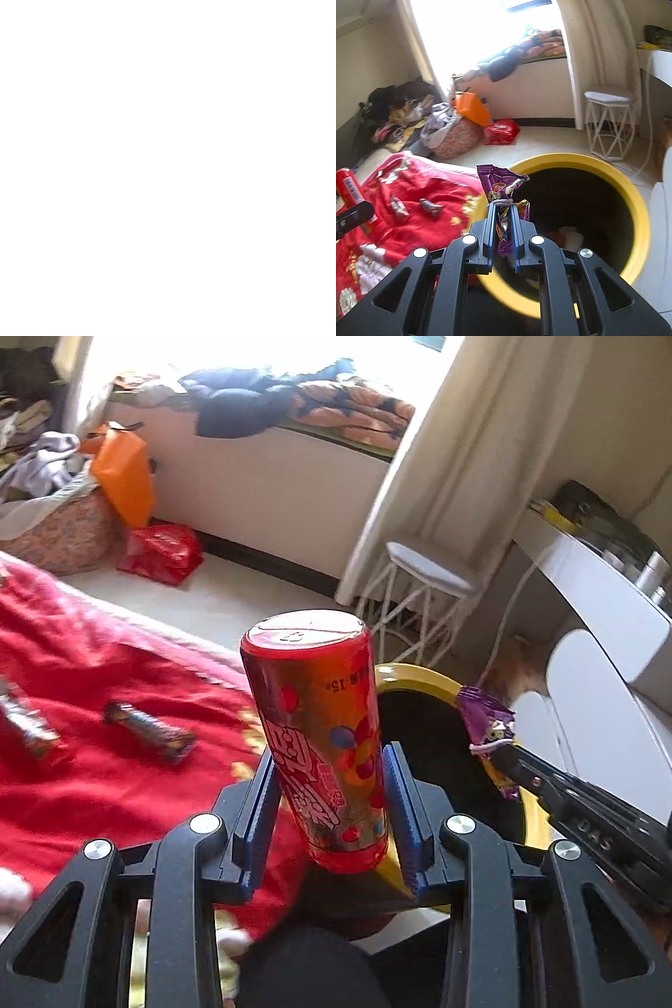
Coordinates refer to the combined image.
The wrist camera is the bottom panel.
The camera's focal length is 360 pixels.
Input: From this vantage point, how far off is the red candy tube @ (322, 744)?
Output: Approximately 3.5 inches
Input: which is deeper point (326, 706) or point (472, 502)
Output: Point (472, 502)
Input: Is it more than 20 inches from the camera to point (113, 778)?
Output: Nope
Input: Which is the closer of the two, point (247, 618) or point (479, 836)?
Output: Point (479, 836)
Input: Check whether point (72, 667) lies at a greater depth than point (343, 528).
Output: Nope
